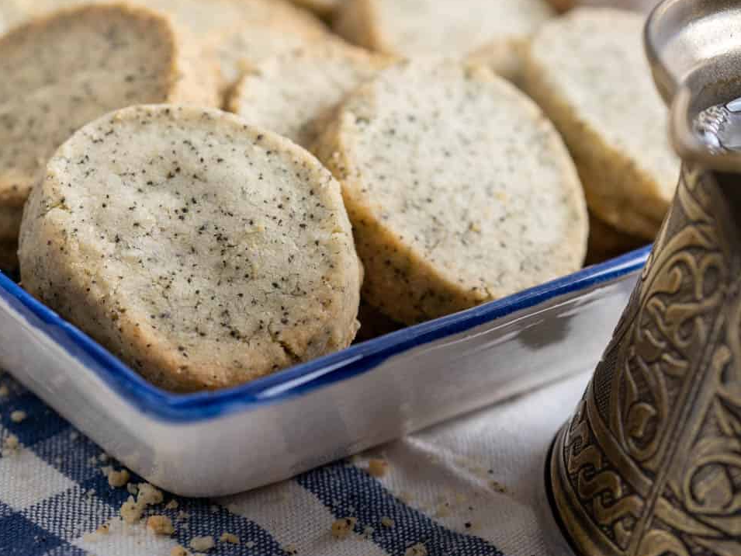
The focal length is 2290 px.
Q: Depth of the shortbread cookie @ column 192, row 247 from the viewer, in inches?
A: 14.6 in
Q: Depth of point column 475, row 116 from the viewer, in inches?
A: 15.8 in
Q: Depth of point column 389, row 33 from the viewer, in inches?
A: 17.7 in
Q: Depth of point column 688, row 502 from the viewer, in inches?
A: 13.6 in
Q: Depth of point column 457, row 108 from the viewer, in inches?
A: 15.8 in
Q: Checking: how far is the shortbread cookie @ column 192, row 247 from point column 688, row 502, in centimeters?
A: 9.0 cm
